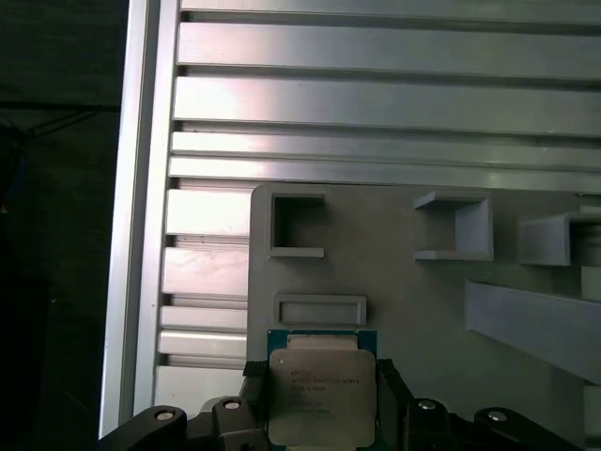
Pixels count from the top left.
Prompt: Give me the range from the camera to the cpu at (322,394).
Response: 0.146 meters

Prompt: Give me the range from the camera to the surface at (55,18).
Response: 1.165 meters

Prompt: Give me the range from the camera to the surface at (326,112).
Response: 0.256 meters

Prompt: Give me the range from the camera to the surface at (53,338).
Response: 1.080 meters

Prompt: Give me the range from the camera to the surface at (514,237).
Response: 0.242 meters

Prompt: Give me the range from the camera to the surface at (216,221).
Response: 0.253 meters

